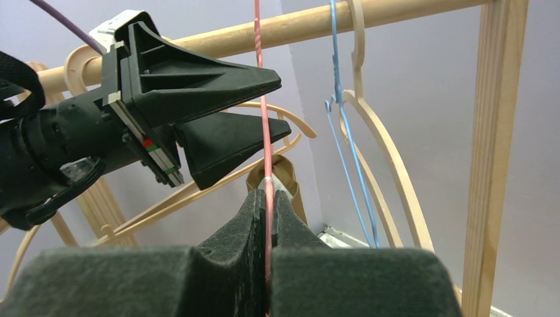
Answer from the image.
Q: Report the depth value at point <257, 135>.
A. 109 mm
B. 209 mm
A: B. 209 mm
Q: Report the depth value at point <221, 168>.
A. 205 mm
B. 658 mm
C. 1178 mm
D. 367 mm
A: A. 205 mm
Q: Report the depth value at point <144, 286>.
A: 31 mm.
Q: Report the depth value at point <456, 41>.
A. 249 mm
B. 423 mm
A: B. 423 mm
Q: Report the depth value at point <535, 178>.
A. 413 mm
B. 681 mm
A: A. 413 mm
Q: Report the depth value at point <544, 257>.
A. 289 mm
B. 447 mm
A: B. 447 mm
